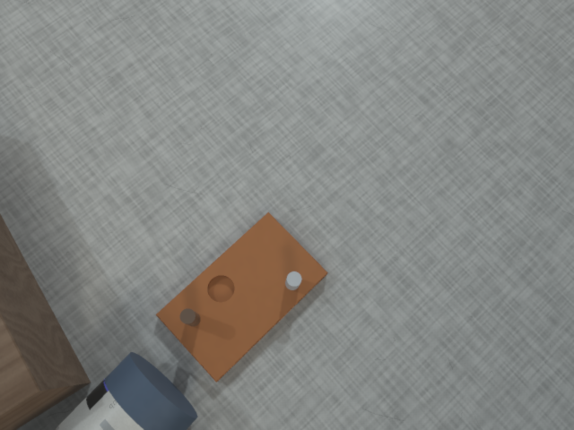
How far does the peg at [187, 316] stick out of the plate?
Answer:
0.022 m
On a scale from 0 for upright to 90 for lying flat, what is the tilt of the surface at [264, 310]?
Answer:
90°
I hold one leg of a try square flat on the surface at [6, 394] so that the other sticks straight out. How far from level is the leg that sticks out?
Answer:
90°
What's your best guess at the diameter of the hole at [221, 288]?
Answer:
0.014 m
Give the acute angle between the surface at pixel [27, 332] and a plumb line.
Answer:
0°
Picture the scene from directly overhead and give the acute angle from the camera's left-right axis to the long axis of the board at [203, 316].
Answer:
44°
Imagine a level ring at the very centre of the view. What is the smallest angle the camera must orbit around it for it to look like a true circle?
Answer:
15°
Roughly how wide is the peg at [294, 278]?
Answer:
0.007 m
